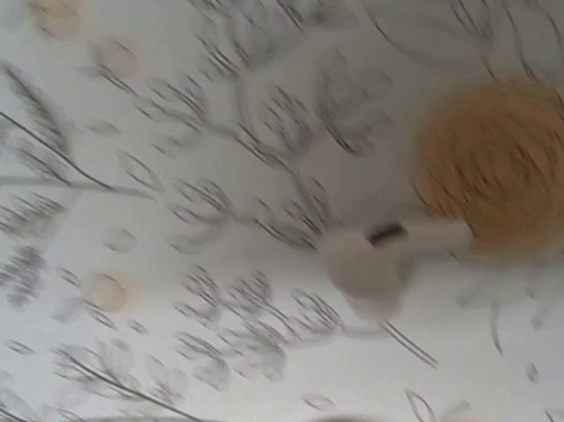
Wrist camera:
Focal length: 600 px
What distance separates pixel x=387, y=237 from the camera, in centimetres? Round it.
Answer: 14 cm.
Give me the range from the camera to pixel x=543, y=251. (Unit: centimetres) Round it.
Answer: 13 cm.
Depth to pixel x=196, y=248, please. (Unit: centimetres) Round it.
Answer: 14 cm.
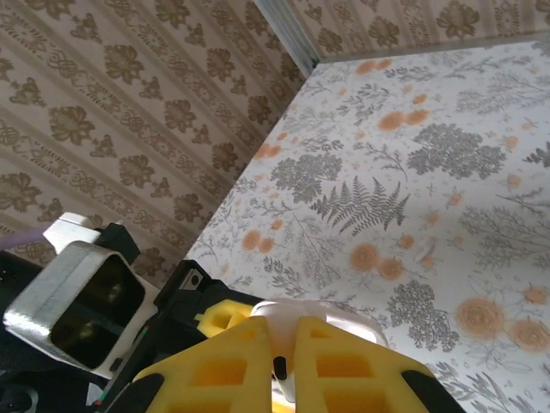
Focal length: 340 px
What distance separates pixel x=291, y=186 from the camera, in centimetres? Round it.
Answer: 60 cm.
Give me the range from the camera to pixel x=270, y=392. (Unit: centimetres) Round it.
Answer: 6 cm.
Depth to pixel x=162, y=175, please. (Unit: centimetres) Round it.
Answer: 69 cm.
